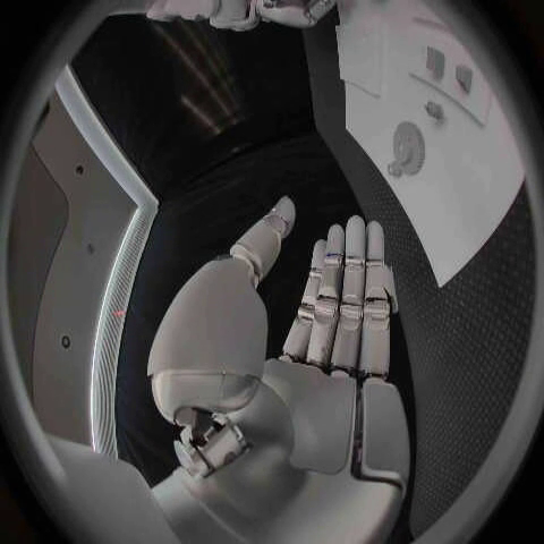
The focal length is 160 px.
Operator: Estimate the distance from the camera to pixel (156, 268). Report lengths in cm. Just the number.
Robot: 110.2
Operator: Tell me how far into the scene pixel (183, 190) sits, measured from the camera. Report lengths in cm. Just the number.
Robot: 139.1
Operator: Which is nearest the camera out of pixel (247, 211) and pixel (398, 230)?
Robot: pixel (398, 230)
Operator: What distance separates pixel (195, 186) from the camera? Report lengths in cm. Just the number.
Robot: 136.0
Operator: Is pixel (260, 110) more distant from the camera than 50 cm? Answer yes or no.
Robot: Yes
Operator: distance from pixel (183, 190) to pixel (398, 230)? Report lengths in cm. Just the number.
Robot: 180.0
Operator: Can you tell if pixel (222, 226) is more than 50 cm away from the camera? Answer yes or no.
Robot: Yes
